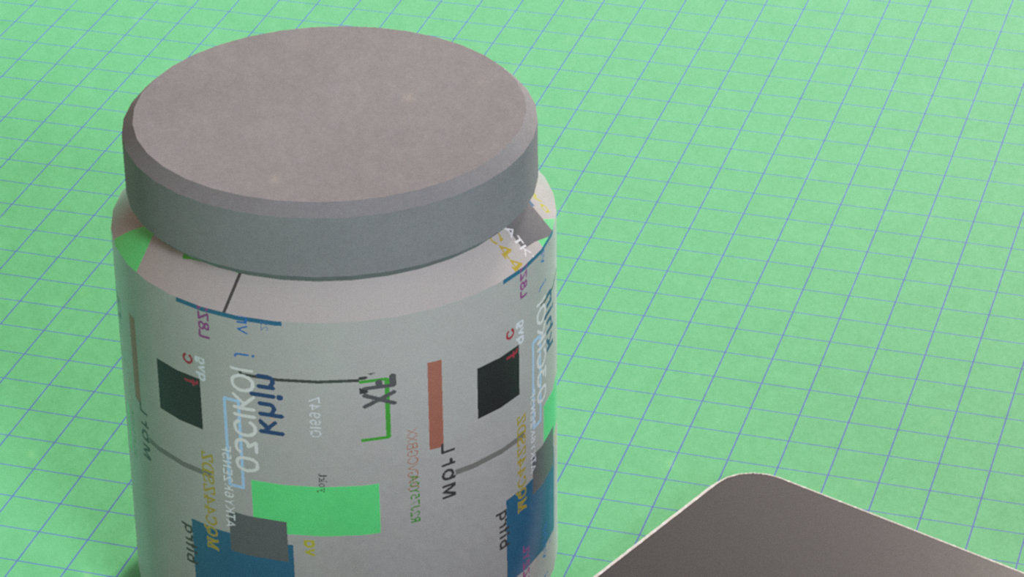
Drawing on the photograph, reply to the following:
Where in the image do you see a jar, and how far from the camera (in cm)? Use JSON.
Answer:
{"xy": [338, 312], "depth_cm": 53.2}

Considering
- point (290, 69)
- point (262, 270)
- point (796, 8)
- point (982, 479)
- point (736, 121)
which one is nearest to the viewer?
point (262, 270)

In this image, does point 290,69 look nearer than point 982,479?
Yes

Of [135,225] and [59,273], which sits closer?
[135,225]

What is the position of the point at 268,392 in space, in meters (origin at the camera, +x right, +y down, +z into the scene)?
(-0.041, 0.018, 0.540)

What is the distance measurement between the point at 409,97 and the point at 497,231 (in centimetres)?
3.2

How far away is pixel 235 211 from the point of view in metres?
0.528

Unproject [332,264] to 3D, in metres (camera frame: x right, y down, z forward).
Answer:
(-0.030, -0.004, 0.530)

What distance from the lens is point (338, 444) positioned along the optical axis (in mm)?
543

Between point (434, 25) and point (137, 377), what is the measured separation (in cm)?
27.2

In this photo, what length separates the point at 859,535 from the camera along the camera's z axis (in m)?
0.599

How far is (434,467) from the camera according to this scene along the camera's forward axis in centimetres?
55.1

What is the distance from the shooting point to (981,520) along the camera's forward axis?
617mm

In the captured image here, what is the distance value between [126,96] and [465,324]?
0.261m

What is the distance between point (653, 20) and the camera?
2.679 feet

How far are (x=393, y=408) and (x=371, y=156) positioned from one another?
4.3 centimetres

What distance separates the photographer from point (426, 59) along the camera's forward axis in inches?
22.54

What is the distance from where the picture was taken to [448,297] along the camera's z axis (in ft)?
1.762
